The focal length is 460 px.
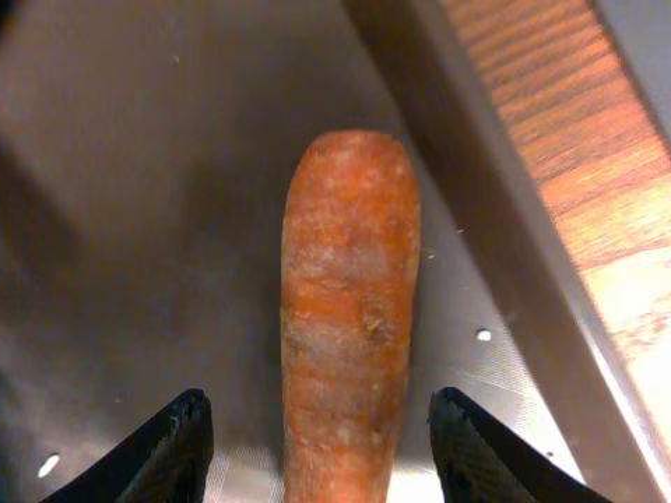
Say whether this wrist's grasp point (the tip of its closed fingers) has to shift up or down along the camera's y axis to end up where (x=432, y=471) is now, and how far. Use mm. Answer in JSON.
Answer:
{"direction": "down", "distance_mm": 19}

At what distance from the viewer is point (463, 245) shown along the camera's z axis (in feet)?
0.351

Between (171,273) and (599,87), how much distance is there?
0.110 meters

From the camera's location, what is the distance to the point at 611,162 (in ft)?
0.354

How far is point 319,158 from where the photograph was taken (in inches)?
3.38

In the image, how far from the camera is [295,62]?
10.7cm

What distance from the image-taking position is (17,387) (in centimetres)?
11.2

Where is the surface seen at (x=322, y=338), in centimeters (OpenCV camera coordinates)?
(-0.3, 1.6, 8.4)

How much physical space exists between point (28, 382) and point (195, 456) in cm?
5.6

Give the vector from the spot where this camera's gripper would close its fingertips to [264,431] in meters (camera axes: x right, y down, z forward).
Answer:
(-0.012, 0.010, 0.015)

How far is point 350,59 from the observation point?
107 mm

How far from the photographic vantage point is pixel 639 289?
4.28 inches

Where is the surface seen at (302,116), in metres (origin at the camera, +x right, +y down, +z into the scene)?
(-0.008, -0.032, 0.108)

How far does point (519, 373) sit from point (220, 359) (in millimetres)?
71

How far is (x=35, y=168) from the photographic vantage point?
4.33 inches

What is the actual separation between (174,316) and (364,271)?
5.4 centimetres

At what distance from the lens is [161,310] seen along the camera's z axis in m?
0.110

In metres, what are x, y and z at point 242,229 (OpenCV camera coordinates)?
(-0.023, -0.005, 0.109)

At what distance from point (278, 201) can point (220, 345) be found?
38 mm

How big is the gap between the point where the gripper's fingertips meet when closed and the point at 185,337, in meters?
0.038

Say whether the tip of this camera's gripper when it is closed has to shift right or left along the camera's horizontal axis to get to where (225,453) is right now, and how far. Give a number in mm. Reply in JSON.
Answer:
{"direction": "left", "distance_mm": 22}

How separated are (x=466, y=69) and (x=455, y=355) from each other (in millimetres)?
66
